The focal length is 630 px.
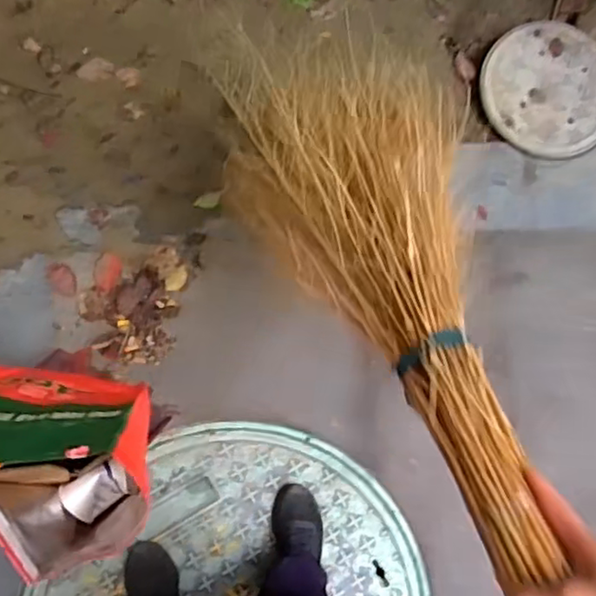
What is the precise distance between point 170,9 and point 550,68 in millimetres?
896

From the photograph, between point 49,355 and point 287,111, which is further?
point 49,355

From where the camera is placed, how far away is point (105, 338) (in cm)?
125.6

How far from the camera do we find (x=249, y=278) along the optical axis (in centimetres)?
130.7

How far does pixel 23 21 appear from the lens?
53.67 inches

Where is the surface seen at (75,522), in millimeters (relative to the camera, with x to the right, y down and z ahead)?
(-271, 274, 769)

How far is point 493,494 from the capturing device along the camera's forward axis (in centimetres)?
50.8

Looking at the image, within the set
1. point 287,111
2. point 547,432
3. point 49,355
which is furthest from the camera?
point 547,432

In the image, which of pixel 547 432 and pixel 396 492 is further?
pixel 547 432

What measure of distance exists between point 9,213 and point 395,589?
1087 mm

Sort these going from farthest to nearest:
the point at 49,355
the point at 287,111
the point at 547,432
the point at 547,432, the point at 49,355, the point at 287,111

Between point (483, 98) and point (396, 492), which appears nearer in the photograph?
point (396, 492)

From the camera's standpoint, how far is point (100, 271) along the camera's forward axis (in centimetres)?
128.7

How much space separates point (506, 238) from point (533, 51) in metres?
0.469

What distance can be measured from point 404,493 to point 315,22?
41.68 inches

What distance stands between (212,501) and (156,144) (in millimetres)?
750

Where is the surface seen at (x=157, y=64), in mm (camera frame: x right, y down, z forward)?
(-307, -509, 1384)

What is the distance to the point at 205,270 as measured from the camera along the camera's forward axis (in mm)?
1307

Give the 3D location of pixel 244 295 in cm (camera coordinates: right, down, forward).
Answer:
(-11.1, -0.5, 130.5)

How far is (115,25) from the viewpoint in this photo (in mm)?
1390

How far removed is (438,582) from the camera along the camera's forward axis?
1.252m

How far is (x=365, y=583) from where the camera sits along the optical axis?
4.111 ft

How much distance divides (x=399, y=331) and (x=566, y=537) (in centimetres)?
27.1
